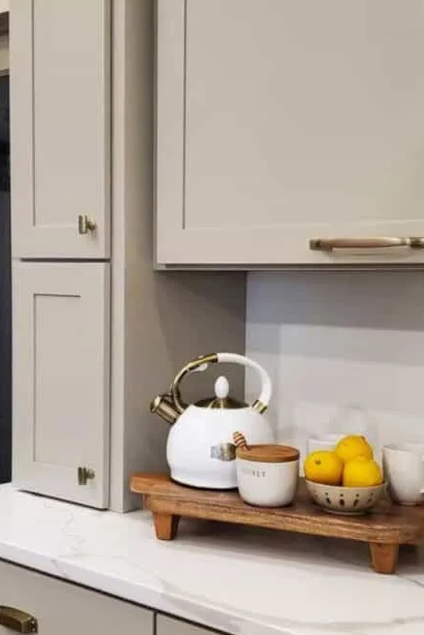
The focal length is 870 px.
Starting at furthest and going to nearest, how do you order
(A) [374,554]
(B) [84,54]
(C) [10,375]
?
(C) [10,375] > (B) [84,54] > (A) [374,554]

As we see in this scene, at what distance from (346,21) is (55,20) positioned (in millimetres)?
642

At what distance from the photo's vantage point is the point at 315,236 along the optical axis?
149cm

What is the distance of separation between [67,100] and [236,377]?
0.70 meters

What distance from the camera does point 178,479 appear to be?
1602 mm

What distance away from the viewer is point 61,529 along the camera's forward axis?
5.34 feet

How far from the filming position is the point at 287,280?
6.20ft

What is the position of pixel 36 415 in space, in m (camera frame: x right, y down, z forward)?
(-0.38, 0.21, 1.87)

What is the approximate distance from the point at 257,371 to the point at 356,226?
1.47 feet

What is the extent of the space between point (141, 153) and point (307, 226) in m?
0.42

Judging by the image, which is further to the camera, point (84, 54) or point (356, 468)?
point (84, 54)

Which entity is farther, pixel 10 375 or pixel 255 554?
pixel 10 375

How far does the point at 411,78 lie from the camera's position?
1.39 m

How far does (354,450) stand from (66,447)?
0.64m

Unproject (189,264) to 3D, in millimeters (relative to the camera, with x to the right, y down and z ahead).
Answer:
(-44, -102, 1679)

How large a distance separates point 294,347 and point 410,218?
558 millimetres

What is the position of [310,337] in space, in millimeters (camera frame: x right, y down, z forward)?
(208, 42, 1855)

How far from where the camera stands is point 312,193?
1.50 m

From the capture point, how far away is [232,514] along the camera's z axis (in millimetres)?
1483

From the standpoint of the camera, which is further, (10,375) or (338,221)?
(10,375)

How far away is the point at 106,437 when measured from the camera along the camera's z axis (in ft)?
5.72

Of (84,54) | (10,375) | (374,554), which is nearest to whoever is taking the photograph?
(374,554)

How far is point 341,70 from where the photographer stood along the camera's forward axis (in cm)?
146
